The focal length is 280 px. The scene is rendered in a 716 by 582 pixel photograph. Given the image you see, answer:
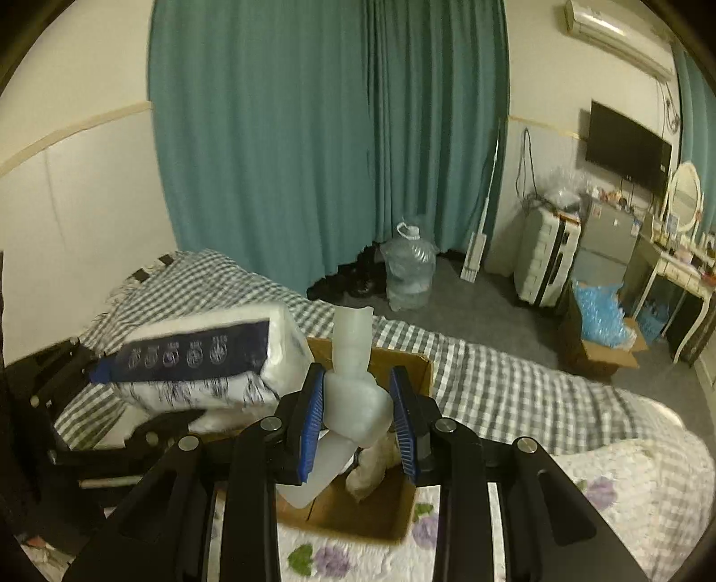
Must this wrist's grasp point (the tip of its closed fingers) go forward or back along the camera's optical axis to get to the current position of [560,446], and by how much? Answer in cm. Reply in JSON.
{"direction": "forward", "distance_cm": 10.6}

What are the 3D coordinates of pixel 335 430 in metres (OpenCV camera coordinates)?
(-0.009, 0.054, 0.105)

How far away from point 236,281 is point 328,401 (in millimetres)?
536

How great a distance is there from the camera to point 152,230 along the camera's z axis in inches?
23.00

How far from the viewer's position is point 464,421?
0.989 feet

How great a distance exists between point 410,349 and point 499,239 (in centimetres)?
166.9

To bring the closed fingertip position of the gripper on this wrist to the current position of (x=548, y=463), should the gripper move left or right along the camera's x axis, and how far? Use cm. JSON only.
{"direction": "right", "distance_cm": 5.1}

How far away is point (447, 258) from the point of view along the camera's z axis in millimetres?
2027

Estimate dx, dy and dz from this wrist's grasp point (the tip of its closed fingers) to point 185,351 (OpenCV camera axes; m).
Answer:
(-0.101, -0.007, 0.007)

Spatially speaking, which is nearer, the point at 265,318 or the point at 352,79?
the point at 265,318

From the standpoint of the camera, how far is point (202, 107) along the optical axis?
0.61 m

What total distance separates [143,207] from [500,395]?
0.87 metres

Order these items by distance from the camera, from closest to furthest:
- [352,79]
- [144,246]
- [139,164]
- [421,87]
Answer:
[139,164]
[144,246]
[352,79]
[421,87]

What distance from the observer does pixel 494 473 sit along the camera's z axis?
60 mm

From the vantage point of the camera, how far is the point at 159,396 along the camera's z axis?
5.06 inches

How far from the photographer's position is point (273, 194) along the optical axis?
1062 millimetres

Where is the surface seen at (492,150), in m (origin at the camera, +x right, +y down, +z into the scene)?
(0.893, -0.996, 1.471)

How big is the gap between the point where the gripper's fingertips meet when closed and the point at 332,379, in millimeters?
21

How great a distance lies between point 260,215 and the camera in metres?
1.03

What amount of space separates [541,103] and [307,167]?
1.50 meters

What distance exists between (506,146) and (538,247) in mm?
703

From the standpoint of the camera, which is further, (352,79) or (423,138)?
(423,138)

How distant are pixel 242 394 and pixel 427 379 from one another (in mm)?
190

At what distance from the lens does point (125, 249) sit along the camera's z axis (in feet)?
1.70

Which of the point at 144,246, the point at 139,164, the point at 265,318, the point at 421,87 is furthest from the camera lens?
the point at 421,87

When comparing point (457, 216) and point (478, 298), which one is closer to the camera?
point (478, 298)

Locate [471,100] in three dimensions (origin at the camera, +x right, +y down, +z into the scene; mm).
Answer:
(738, -1302, 1332)
